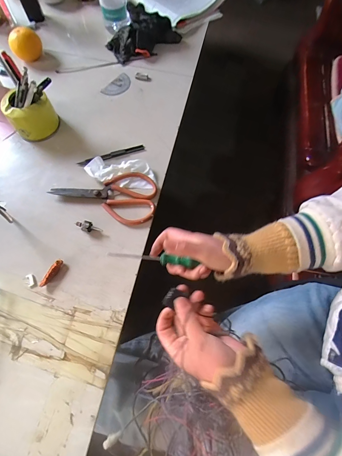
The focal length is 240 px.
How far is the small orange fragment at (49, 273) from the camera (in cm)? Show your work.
Endpoints: (61, 260), (41, 287)
Real size ~ 5.8 cm
Size in the image = sqrt((61 - 41)**2 + (287 - 260)**2) = 34 px
Depth = focal length * real size / size in the image = 240 * 5.8 / 34 = 40.9 cm
